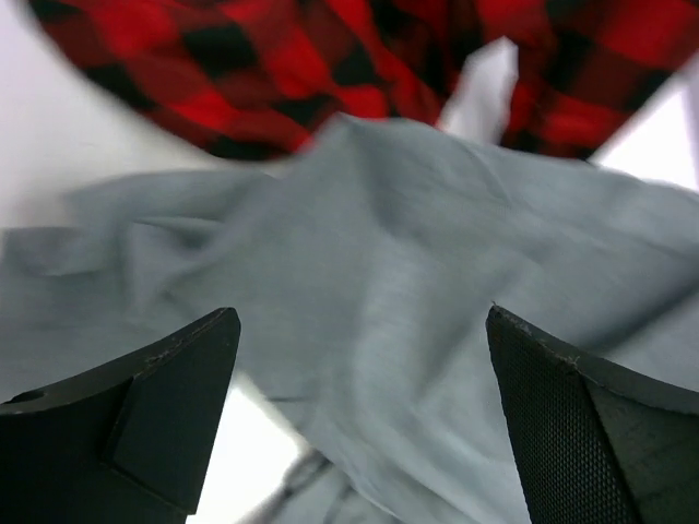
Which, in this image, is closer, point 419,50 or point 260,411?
point 260,411

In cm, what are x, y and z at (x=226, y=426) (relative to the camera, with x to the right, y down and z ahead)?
(-7.5, 9.6, 24.8)

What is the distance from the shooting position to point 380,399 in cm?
23.7

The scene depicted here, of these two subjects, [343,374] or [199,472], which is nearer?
[199,472]

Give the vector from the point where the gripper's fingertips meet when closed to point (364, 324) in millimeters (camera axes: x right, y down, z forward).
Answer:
(4, 15, 82)

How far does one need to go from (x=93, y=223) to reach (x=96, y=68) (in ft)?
0.349

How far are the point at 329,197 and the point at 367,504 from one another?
0.203m

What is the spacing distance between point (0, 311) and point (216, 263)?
0.335 feet

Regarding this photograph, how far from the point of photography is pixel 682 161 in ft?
2.135

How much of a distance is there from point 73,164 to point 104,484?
21.1cm

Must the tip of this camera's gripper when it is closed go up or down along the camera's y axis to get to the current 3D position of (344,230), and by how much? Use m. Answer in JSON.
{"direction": "up", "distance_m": 0.035}

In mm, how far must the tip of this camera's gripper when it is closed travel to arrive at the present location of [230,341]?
43

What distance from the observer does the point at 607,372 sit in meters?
0.087

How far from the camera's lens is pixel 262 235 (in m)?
0.218

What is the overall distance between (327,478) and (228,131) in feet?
0.731

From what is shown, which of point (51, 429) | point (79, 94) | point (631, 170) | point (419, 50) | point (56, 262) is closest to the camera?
point (51, 429)

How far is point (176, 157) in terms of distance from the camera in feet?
0.847

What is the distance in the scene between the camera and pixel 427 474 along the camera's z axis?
0.795 feet

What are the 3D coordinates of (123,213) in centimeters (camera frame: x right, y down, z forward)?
(-10.9, -2.3, 20.0)

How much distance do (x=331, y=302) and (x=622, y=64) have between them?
0.247 meters

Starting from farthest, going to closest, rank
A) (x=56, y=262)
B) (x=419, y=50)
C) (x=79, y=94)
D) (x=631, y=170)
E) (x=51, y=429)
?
1. (x=631, y=170)
2. (x=419, y=50)
3. (x=79, y=94)
4. (x=56, y=262)
5. (x=51, y=429)

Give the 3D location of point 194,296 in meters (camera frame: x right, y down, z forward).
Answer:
(-0.082, 0.017, 0.218)

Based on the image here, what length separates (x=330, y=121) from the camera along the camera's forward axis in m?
0.281

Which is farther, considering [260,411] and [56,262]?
[260,411]

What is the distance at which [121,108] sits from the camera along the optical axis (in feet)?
0.808

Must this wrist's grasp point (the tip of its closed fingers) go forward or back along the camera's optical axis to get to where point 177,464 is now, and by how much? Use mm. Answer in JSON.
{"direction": "back", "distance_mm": 47}

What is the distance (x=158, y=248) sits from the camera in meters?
0.207
